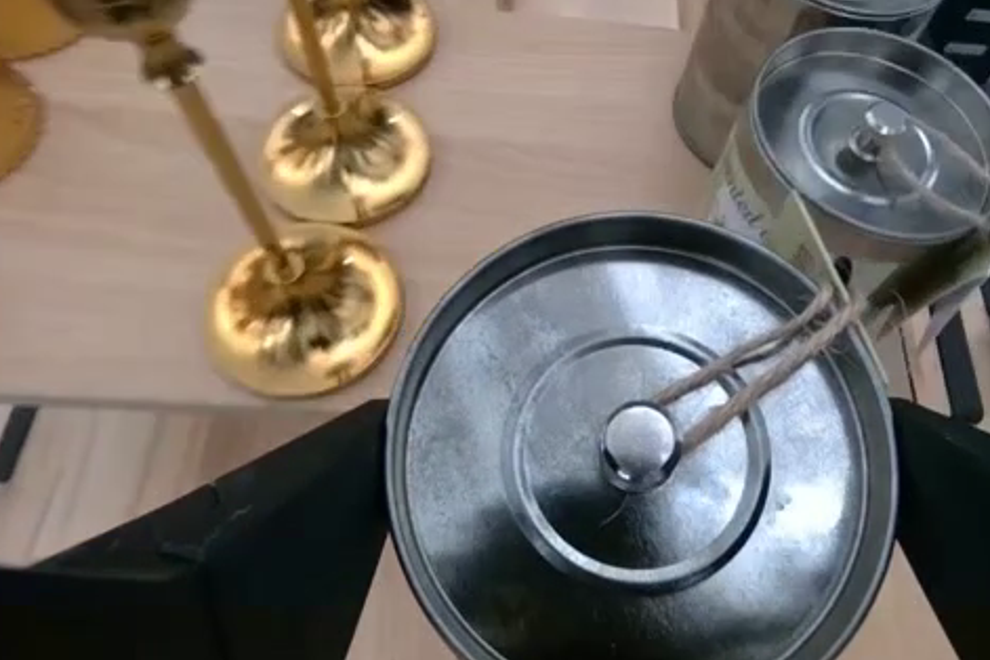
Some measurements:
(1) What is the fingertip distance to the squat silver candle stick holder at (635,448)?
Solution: approximately 1.5cm
